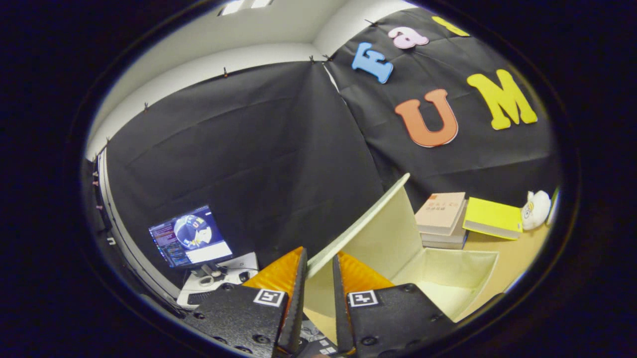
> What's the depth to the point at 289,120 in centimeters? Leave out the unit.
89.3
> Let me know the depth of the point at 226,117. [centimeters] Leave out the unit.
75.9
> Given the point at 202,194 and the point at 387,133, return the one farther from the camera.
point at 387,133
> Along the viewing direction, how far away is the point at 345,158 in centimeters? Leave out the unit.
95.2
